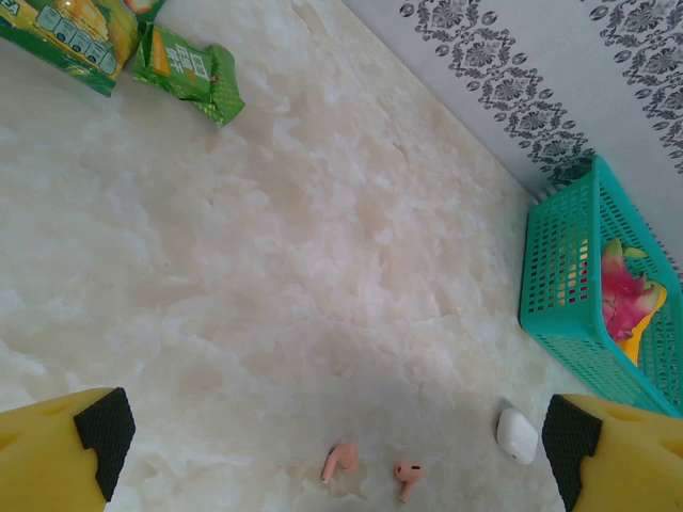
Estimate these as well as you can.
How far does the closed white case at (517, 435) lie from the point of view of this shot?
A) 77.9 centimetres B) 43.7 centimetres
B

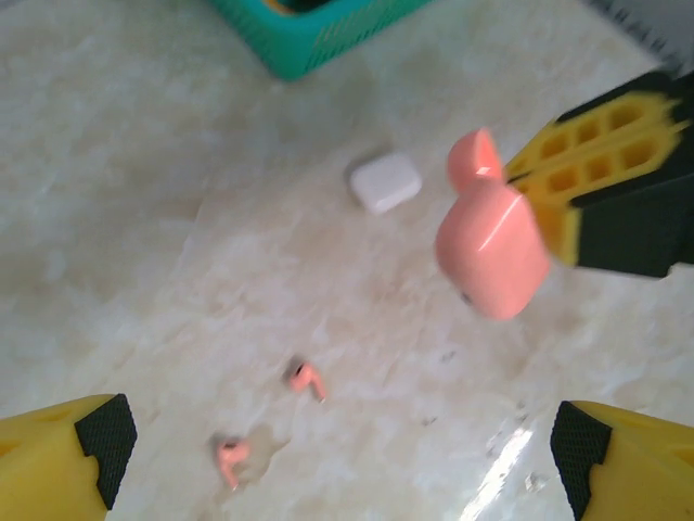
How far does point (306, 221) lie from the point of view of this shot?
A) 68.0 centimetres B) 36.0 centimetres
B

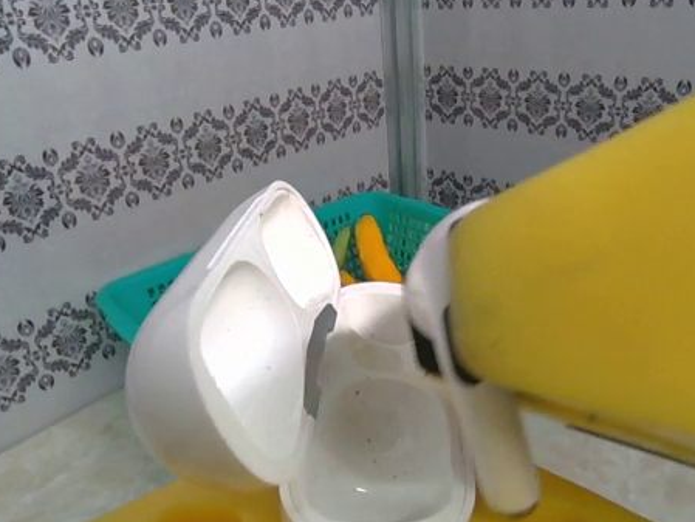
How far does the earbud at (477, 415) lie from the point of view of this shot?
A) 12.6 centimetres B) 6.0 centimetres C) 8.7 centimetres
B

